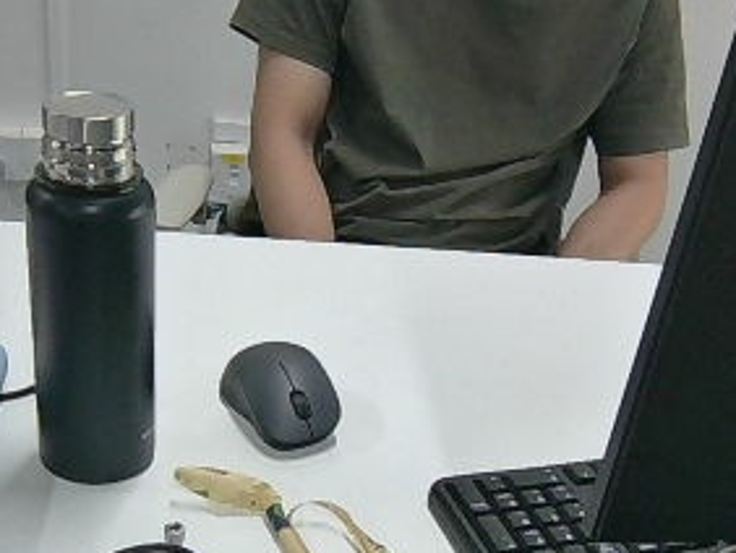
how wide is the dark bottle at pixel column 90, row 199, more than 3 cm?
yes
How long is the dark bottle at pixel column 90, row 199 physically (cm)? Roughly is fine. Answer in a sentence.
Based on the photo, the length of the dark bottle at pixel column 90, row 199 is estimated at 23 cm.
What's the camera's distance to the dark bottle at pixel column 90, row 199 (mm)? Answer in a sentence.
The dark bottle at pixel column 90, row 199 lies at roughly 648 mm from the camera.
